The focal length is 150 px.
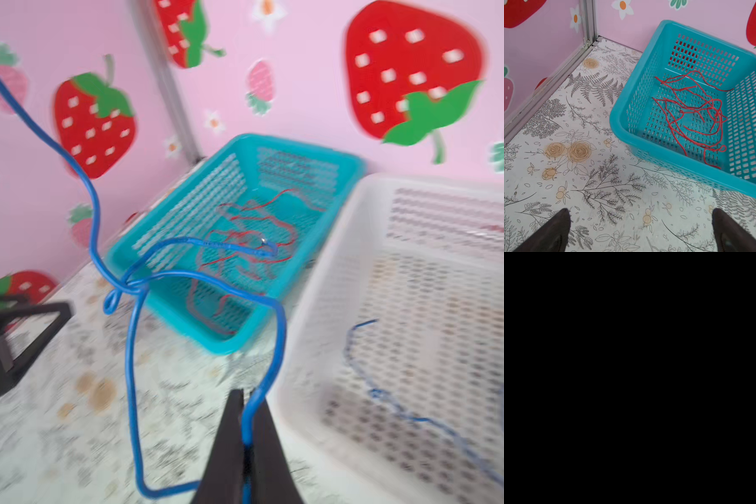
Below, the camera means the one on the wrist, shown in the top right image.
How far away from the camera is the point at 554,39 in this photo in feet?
1.266

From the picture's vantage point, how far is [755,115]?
0.266 meters

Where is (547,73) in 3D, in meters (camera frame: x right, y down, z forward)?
(-0.207, -0.124, 0.397)

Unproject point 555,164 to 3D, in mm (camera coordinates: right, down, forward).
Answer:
(-123, 61, 253)

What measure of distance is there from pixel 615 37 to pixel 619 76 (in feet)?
0.599

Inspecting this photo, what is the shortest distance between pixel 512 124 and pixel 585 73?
7.14 inches

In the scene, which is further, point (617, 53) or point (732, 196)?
point (617, 53)

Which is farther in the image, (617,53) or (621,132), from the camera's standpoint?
(617,53)

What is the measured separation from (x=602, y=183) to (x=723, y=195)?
222 mm

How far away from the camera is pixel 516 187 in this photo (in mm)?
229

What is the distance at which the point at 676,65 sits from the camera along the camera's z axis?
1.363 ft

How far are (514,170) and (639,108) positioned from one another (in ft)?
0.740

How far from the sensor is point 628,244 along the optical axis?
7.98 inches

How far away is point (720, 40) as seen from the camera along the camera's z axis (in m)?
0.357

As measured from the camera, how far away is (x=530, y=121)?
291 millimetres

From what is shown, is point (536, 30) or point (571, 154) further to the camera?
point (536, 30)

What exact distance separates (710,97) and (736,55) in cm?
10.8

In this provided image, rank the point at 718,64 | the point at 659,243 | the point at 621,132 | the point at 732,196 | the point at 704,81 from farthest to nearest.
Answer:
the point at 704,81 > the point at 718,64 > the point at 732,196 > the point at 659,243 > the point at 621,132

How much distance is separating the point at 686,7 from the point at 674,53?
0.106 meters

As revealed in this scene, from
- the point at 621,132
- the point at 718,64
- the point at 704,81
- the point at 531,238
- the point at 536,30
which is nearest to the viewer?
the point at 531,238

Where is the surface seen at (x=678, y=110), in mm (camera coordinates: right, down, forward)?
(119, -35, 350)

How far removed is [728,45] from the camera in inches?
13.87

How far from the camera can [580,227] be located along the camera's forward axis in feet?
0.686
